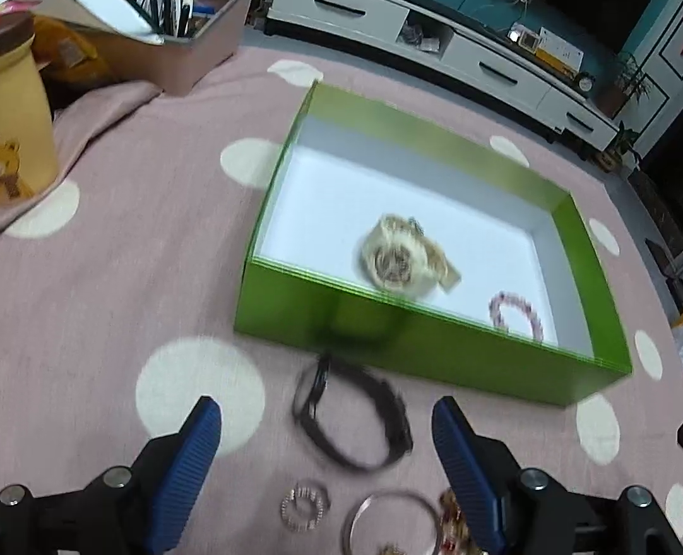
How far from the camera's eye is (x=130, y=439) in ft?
0.547

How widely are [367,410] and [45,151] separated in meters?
0.297

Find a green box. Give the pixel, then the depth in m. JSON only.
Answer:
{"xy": [406, 336], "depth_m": 0.204}

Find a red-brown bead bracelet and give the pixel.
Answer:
[460,552]

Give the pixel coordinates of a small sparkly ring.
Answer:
[303,506]

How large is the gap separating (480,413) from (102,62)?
449mm

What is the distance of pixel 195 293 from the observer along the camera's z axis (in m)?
0.230

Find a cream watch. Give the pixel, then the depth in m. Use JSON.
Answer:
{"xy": [404, 261], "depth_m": 0.256}

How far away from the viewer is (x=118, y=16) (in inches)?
9.34

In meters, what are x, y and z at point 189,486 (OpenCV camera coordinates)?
(-0.037, 0.051, 0.081)

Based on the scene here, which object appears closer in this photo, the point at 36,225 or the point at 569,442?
the point at 36,225

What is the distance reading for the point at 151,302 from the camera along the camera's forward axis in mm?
216

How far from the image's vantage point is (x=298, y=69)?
455mm

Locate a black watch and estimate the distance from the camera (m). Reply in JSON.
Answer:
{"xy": [353, 421], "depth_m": 0.216}

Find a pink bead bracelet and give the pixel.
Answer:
(514, 312)

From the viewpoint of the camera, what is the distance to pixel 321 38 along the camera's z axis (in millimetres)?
1602

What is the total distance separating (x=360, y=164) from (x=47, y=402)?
12.51 inches

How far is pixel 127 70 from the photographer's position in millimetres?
312

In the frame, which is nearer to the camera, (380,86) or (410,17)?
(380,86)

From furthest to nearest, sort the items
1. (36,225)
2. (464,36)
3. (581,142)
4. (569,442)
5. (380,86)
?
1. (581,142)
2. (464,36)
3. (380,86)
4. (569,442)
5. (36,225)

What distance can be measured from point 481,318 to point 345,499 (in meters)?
0.179

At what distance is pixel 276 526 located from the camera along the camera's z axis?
0.167m

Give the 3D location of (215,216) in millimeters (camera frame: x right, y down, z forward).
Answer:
(-91, -45, 271)
